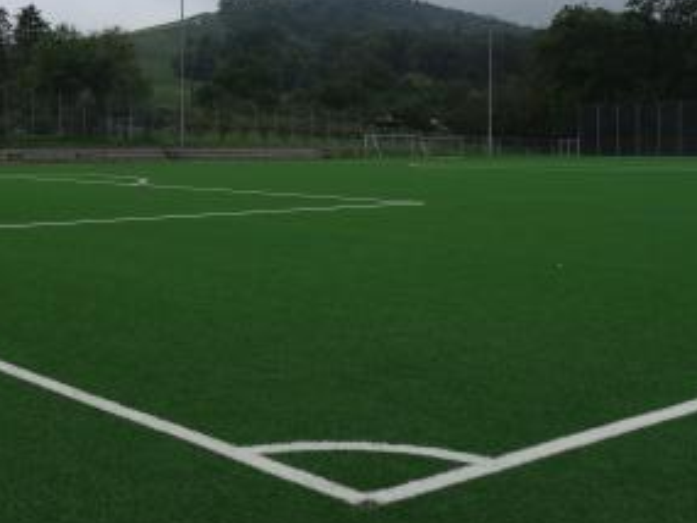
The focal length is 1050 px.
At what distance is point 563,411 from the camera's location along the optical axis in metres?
5.00

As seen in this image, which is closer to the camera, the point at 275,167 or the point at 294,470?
the point at 294,470

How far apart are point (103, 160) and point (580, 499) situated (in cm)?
4702

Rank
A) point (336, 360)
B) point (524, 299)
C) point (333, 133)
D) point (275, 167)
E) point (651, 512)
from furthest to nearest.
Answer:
point (333, 133)
point (275, 167)
point (524, 299)
point (336, 360)
point (651, 512)

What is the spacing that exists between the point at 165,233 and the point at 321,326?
6309mm

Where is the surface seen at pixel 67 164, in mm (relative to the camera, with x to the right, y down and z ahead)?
(-11912, -4056, 43398)

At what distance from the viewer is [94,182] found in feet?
86.4

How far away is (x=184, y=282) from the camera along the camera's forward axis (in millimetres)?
8694

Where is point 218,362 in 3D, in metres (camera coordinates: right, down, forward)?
(-0.71, 0.56, 5.79)

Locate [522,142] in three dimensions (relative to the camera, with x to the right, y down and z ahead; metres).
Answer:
(12.07, -8.42, 75.82)

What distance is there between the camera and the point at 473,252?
11063 millimetres

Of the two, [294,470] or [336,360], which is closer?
[294,470]

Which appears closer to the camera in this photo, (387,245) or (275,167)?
(387,245)

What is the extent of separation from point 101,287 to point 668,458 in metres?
5.19

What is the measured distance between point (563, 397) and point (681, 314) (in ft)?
8.74

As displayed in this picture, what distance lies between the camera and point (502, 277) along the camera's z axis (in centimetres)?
923

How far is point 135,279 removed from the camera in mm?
8814

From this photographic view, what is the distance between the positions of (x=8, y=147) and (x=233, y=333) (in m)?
44.7

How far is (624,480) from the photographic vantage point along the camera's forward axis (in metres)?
4.10

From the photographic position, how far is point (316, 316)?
23.6 ft

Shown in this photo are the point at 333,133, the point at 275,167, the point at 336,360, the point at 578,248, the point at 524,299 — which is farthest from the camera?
the point at 333,133

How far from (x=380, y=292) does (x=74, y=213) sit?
861 centimetres

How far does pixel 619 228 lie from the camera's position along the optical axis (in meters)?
14.1
